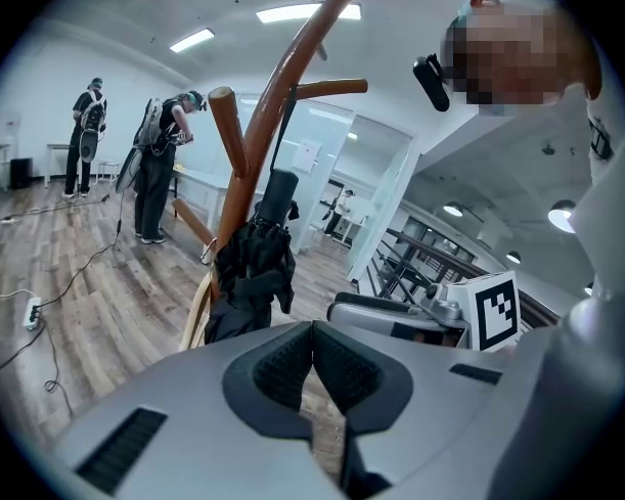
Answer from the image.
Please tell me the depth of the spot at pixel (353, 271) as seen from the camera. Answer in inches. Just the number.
101.0
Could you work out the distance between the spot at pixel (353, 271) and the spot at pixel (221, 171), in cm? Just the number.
316.9
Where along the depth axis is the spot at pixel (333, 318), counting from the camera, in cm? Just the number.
14.6
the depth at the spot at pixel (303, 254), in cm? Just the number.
285.2
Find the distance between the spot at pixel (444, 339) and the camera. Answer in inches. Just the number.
4.4
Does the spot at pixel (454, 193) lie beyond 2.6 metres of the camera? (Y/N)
Y.
